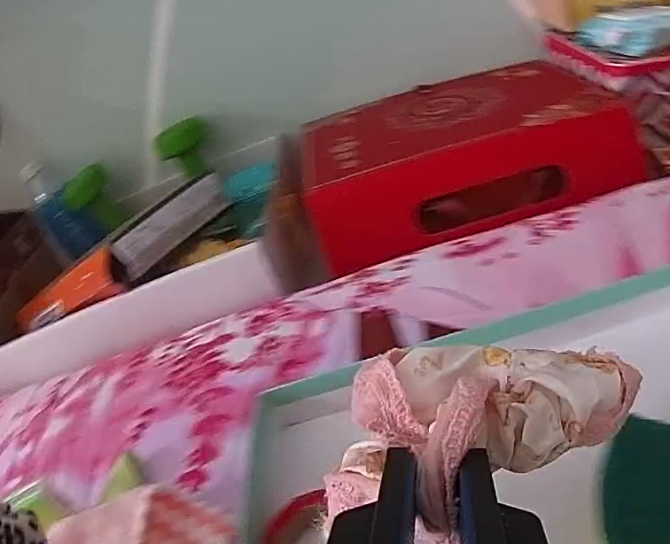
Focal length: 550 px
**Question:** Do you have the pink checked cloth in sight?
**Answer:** yes

